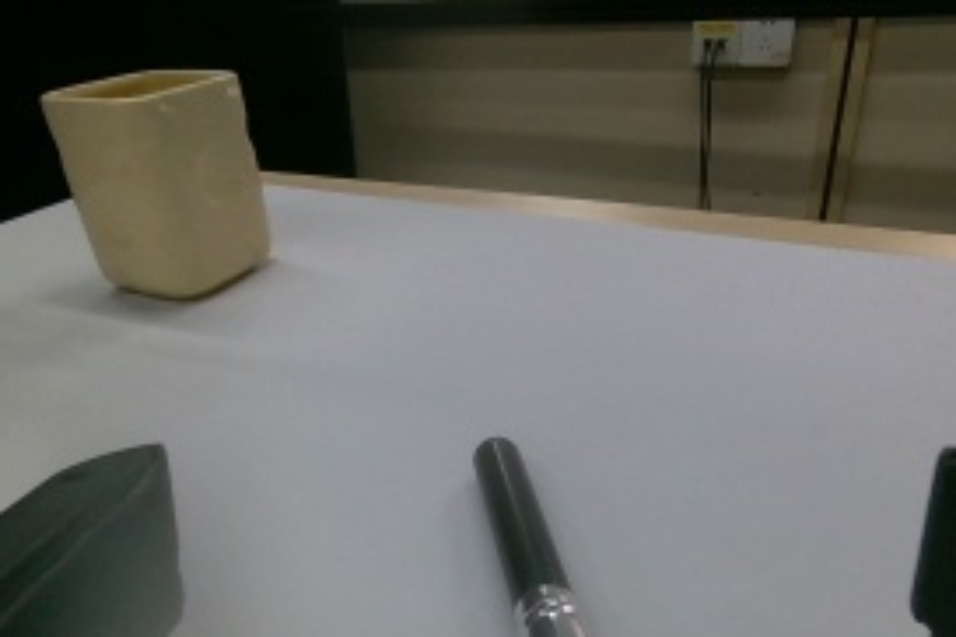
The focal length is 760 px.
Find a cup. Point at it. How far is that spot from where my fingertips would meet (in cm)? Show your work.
Where the fingertips would meet: at (534, 463), depth ≈ 11.2 cm
Cup: at (148, 127), depth ≈ 37.2 cm
Ahead = object depth - fingertip depth = 37.2 - 11.2 = 26.0 cm
Right of the fingertips ≈ -16.9 cm
Down from the fingertips ≈ -15.0 cm
Distance = sqrt(ahead^2 + right^2 + down^2) = sqrt(26.0^2 + (-16.9)^2 + (-15.0)^2) = 34.4 cm
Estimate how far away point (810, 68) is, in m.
1.322
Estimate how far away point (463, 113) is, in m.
1.638
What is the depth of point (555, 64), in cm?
149.9
